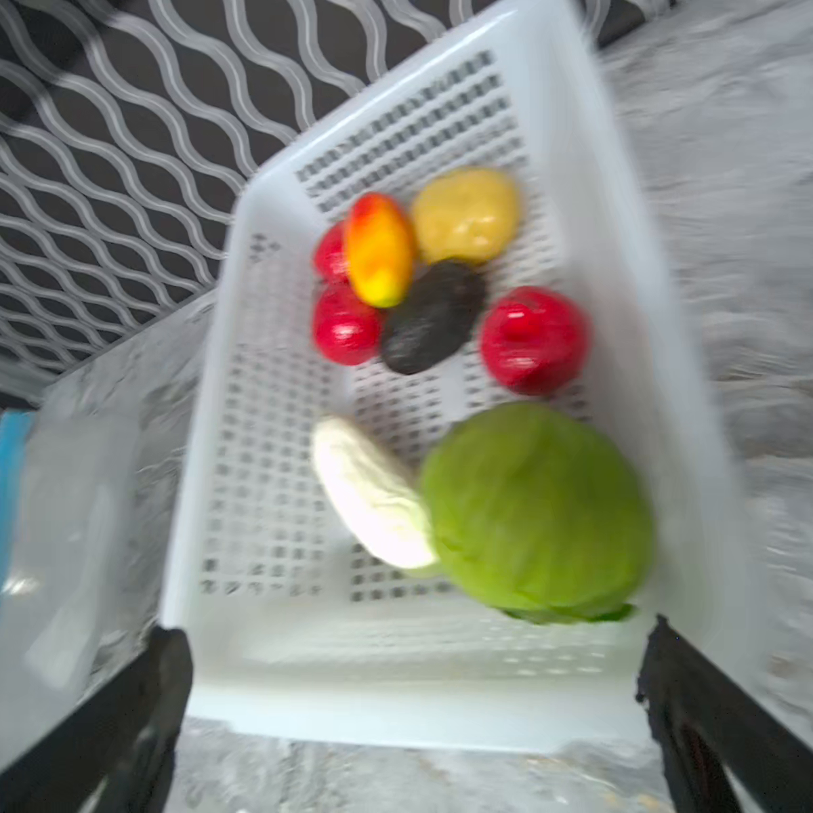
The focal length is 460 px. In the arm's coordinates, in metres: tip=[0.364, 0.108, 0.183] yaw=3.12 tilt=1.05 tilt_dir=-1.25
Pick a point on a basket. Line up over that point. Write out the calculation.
Basket: at (452, 690)
Spot straight below the gripper: (538, 651)
Offset right in the picture ≈ -0.026 m
Offset up in the picture ≈ -0.011 m
Picture right, in the arm's axes = (cos(yaw), sin(yaw)) = (cos(3.12), sin(3.12)) = (-1.000, 0.022)
Picture up, in the arm's axes = (-sin(yaw), cos(yaw)) = (-0.022, -1.000)
Move = offset right × picture right + offset up × picture up = -0.026 × (-1.000, 0.022) + (-0.011) × (-0.022, -1.000) = (0.026, 0.010) m
Target = tip + move = (0.364, 0.108) + (0.026, 0.010) = (0.390, 0.118) m
Length of the move = √(0.026² + 0.010²) = 0.028 m
Lined up before the move (within 0.02 m)? 0.028 ≥ 0.02, so no
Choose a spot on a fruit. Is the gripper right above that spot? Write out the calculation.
Fruit: at (534, 340)
Spot straight below the gripper: (538, 651)
Offset right in the picture ≈ 0.007 m
Offset up in the picture ≈ 0.135 m
Picture right, in the arm's axes = (cos(yaw), sin(yaw)) = (cos(3.12), sin(3.12)) = (-1.000, 0.022)
Picture up, in the arm's axes = (-sin(yaw), cos(yaw)) = (-0.022, -1.000)
Move = offset right × picture right + offset up × picture up = 0.007 × (-1.000, 0.022) + 0.135 × (-0.022, -1.000) = (-0.010, -0.135) m
Target = tip + move = (0.364, 0.108) + (-0.010, -0.135) = (0.354, -0.027) m
Length of the move = √((-0.010)² + (-0.135)²) = 0.135 m
Lined up (within 0.02 m)? 0.135 ≥ 0.02, so no
